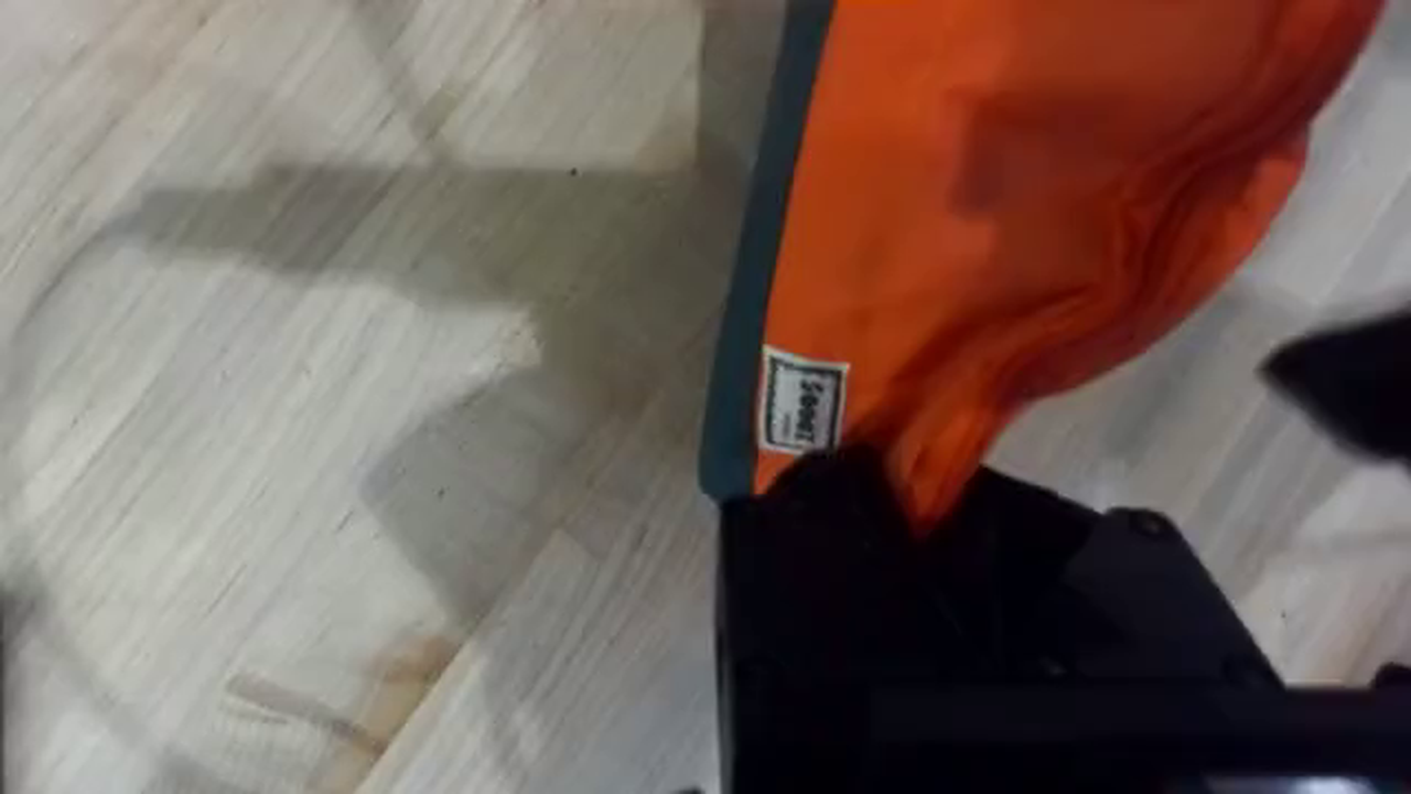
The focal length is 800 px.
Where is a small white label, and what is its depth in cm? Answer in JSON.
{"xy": [805, 384], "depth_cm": 17.1}
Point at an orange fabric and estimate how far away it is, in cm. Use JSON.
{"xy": [1017, 206], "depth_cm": 14.7}
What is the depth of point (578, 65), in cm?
22.5
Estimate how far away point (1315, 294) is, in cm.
30.6
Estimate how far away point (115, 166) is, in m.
0.198
